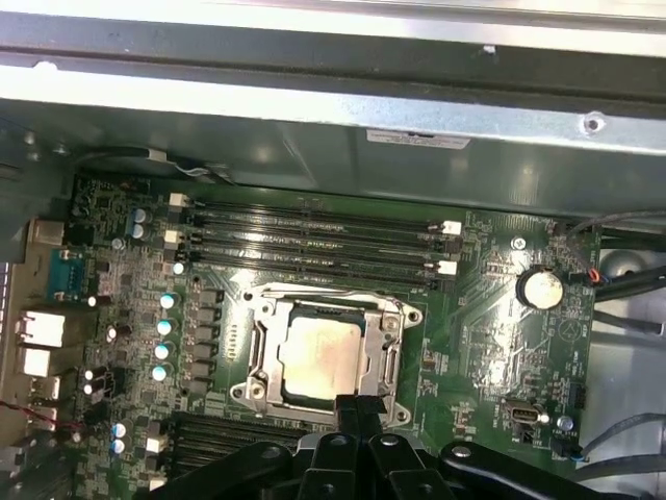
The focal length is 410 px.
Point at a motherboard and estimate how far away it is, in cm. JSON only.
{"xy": [248, 304], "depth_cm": 23.7}
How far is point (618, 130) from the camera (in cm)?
8.1
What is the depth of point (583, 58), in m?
0.080
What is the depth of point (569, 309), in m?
0.225
